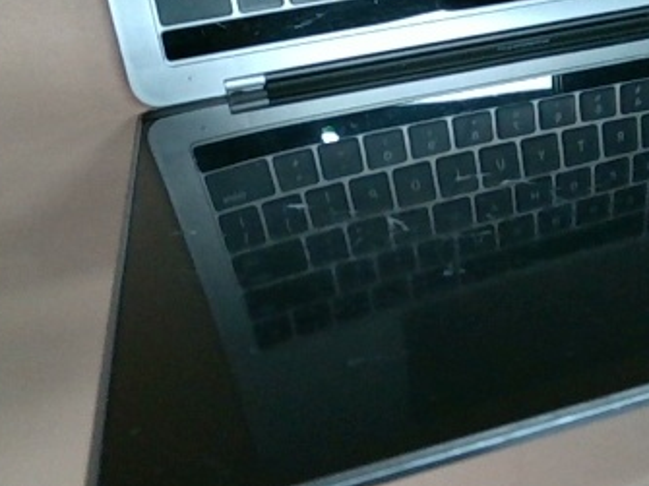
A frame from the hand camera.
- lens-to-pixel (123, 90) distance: 28.0 cm
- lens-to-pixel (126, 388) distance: 14.6 cm
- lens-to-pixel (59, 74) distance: 27.3 cm
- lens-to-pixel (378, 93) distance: 27.4 cm
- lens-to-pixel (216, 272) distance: 18.0 cm
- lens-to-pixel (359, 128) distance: 24.8 cm
